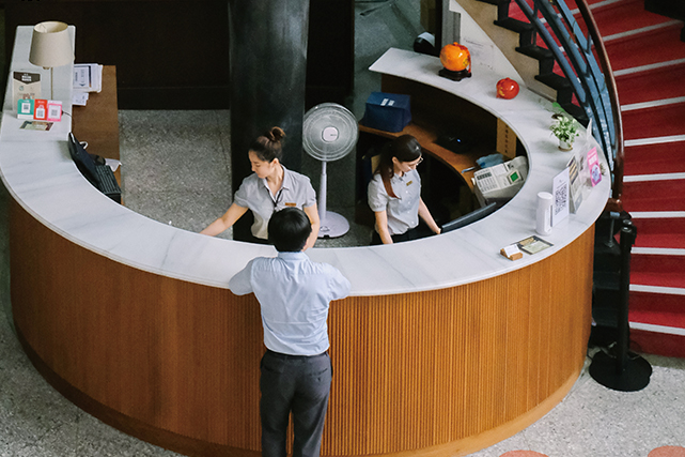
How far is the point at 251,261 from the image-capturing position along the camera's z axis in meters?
4.20

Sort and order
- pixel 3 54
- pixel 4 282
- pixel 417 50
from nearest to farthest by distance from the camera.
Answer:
pixel 4 282
pixel 417 50
pixel 3 54

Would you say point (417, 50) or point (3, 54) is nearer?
point (417, 50)

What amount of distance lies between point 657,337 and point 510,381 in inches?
55.9

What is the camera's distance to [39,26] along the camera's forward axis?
6.72 metres

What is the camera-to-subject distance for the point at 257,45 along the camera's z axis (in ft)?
19.2

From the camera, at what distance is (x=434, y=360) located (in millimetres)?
4746

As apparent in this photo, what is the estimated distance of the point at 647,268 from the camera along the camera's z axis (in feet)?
20.8

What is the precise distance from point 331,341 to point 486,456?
1094 mm

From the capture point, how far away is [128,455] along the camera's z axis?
4.97 meters

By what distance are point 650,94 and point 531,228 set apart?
8.56ft

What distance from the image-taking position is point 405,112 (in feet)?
25.2

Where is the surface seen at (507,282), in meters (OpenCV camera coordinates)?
(0.80, 0.26, 4.81)

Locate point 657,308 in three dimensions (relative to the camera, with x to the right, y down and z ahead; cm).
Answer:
(197, 50, 620)

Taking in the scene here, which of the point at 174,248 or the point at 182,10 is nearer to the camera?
the point at 174,248

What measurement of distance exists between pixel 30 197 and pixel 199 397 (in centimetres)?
148

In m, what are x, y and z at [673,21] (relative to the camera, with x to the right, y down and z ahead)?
(2.56, -1.59, 7.73)

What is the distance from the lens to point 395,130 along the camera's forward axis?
7671 millimetres

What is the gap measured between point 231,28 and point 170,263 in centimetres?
181

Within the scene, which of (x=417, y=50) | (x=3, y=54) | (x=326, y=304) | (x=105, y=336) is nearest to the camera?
(x=326, y=304)

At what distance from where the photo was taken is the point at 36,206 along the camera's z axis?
17.2 feet

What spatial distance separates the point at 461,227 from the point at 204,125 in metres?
4.58

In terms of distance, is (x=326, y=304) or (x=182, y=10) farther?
(x=182, y=10)
